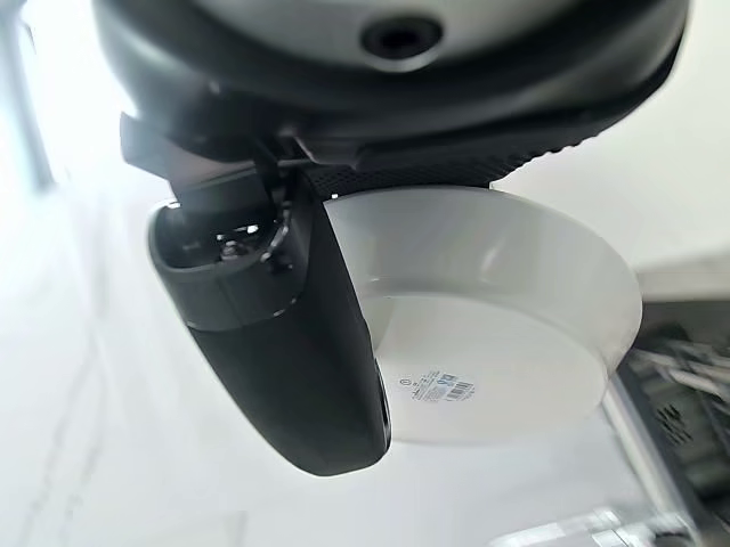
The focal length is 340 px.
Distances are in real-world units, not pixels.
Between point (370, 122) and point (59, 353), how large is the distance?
0.979m

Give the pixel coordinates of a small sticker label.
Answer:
(438,386)

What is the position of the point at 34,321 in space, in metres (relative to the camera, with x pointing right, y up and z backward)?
(-0.738, -0.087, -0.773)

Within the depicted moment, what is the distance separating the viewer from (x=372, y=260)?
0.117 metres

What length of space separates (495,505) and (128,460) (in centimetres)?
69.1

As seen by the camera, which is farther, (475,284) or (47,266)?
(47,266)

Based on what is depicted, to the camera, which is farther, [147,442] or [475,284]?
[147,442]

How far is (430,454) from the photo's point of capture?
0.575 metres

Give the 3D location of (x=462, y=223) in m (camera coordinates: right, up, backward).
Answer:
(0.032, 0.019, -0.112)

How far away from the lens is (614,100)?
0.159ft

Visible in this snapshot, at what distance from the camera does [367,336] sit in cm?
7.9

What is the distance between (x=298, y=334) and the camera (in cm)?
6.1

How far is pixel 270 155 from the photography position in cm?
5.6

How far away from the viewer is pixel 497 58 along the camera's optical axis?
4.4 cm

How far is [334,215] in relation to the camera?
11.9 centimetres

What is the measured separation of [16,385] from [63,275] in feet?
0.906

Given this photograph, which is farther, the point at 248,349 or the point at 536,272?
the point at 536,272

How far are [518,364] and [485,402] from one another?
0.030m

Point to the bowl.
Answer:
[492, 332]
